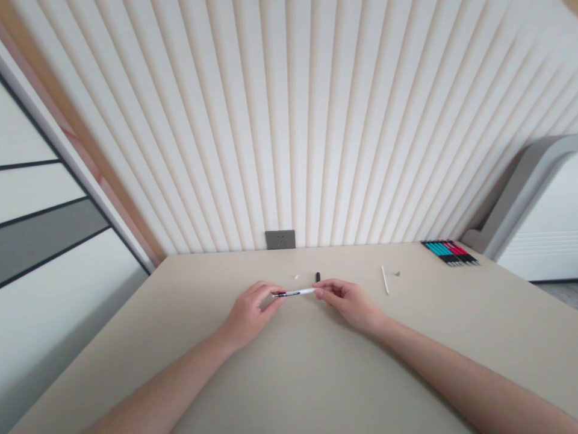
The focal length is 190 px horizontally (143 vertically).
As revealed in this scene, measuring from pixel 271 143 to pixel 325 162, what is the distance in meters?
0.345

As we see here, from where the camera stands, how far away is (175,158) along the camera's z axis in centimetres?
41.8

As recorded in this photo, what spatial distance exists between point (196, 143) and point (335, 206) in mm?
1065

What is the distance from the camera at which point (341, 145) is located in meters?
1.059

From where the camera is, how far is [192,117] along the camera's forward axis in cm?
36.6

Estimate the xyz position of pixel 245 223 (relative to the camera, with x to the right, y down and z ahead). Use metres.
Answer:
(-0.121, 0.024, 0.544)

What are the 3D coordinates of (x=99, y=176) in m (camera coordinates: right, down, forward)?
(-0.428, -0.122, 0.445)

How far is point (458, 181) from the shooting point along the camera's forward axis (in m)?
0.489

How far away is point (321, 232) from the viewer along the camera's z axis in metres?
1.481

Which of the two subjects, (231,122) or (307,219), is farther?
(307,219)

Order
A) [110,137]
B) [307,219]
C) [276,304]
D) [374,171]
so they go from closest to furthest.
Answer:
[276,304], [110,137], [374,171], [307,219]

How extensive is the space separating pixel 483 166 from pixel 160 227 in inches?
34.88

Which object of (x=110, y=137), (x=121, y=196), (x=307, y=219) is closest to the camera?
(x=110, y=137)

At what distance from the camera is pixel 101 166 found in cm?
43.3

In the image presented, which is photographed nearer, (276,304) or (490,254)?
(276,304)

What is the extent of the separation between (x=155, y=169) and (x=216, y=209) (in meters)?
0.173

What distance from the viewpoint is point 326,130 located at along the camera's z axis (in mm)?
1007

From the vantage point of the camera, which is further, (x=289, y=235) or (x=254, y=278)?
(x=289, y=235)

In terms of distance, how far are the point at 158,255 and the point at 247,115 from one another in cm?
58.9

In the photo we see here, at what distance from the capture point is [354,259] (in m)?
0.541

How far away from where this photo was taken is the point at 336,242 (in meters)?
1.554

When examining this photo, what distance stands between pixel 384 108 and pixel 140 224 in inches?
48.33

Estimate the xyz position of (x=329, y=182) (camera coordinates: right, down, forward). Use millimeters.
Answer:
(262, -298, 1214)
